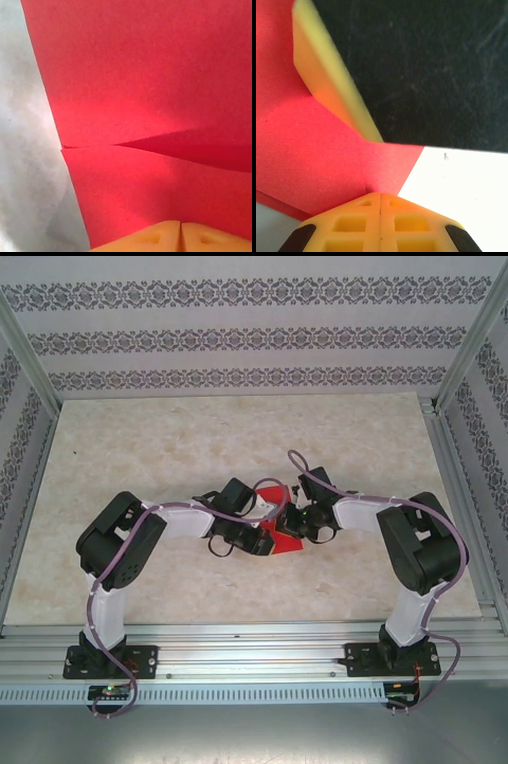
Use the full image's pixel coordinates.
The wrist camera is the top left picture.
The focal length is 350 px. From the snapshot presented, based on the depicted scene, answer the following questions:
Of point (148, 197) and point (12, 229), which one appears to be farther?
point (12, 229)

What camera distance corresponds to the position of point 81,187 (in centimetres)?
11.6

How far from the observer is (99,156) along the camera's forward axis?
0.10 m

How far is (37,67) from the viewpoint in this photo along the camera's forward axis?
0.12 m

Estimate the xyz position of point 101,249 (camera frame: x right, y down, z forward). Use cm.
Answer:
(-0.5, 2.6, 7.7)

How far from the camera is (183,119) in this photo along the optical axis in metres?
0.08

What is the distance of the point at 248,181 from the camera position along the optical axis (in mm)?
71

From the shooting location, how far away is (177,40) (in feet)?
0.24

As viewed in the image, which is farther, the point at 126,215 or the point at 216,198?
the point at 126,215

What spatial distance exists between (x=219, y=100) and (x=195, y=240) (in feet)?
0.10

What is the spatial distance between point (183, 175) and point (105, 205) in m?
0.04

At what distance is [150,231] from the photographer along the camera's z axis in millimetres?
83

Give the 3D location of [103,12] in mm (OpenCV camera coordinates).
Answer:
(-5, -28, 86)

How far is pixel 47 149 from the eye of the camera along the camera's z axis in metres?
0.13

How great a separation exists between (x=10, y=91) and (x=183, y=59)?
0.08m

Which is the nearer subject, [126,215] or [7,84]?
[126,215]

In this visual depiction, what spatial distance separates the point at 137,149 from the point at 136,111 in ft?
0.04
